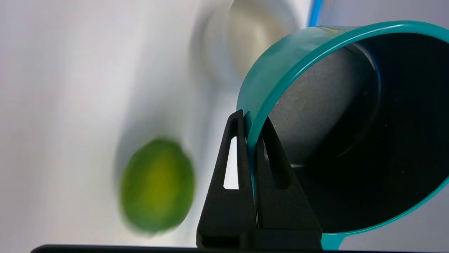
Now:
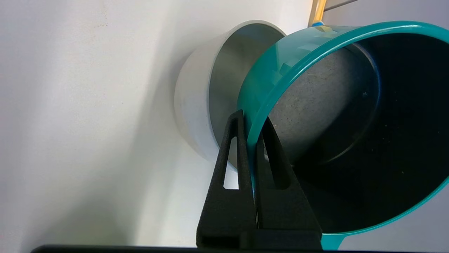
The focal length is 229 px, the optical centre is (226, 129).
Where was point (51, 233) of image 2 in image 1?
[124, 134]
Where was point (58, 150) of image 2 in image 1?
[126, 81]
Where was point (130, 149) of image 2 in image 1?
[170, 86]
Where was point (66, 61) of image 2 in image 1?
[128, 22]
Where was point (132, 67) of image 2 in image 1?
[168, 27]
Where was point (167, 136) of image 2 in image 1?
[194, 80]
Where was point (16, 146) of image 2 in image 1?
[104, 76]
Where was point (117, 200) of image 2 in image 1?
[162, 121]
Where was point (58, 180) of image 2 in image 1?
[127, 101]
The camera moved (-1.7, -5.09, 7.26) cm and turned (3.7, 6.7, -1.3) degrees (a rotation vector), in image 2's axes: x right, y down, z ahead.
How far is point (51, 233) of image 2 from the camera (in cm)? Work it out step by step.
Same point in image 1: (124, 134)
Lens distortion: small
Corrected for the turn = (124, 134) rotated by (-3.7, -6.7, 1.3) degrees = (89, 147)
Disparity in y = 147 - 233 = -86 px
Pixels from centre = 147 - 129 = 18 px
Depth = (focal length * move down - pixels from centre * move ahead) / disparity = (229 * (-5.09) - 18 * 7.26) / (-86) = (-1165.61 - 130.68) / (-86) = -1296.29 / (-86) = 15.1 cm
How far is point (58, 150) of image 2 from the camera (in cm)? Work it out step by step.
Same point in image 1: (126, 81)
Lens distortion: small
Corrected for the turn = (126, 81) rotated by (-3.7, -6.7, 1.3) degrees = (95, 91)
Disparity in y = 91 - 150 = -59 px
Pixels from centre = 91 - 129 = -38 px
Depth = (focal length * move down - pixels from centre * move ahead) / disparity = (229 * (-5.09) - (-38) * 7.26) / (-59) = (-1165.61 - (-275.88)) / (-59) = -889.73 / (-59) = 15.1 cm
